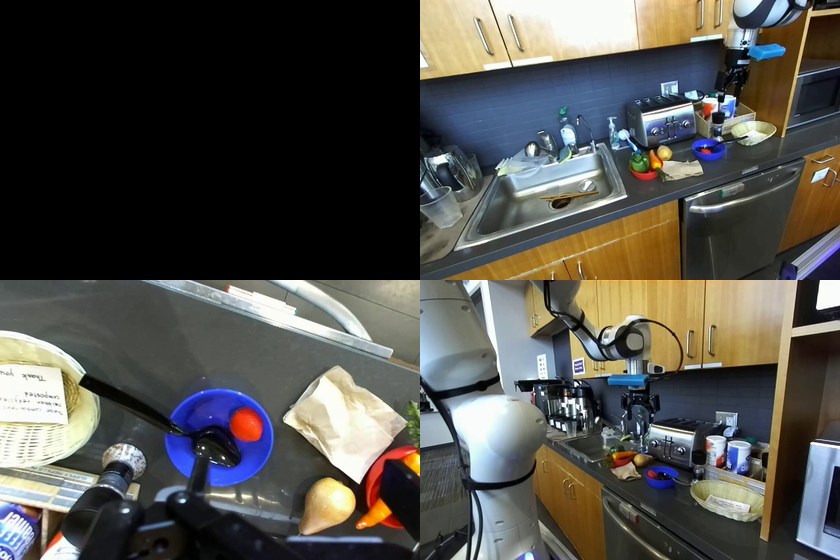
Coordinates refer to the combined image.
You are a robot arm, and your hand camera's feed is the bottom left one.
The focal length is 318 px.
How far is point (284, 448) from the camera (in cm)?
47.2
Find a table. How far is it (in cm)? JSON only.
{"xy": [134, 336], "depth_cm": 39.3}
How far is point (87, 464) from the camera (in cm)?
46.6
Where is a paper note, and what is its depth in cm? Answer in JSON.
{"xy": [14, 393], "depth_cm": 39.9}
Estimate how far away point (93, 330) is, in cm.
38.6
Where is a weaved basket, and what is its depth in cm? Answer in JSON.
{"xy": [27, 444], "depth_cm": 41.2}
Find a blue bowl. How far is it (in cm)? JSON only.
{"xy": [254, 462], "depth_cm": 43.9}
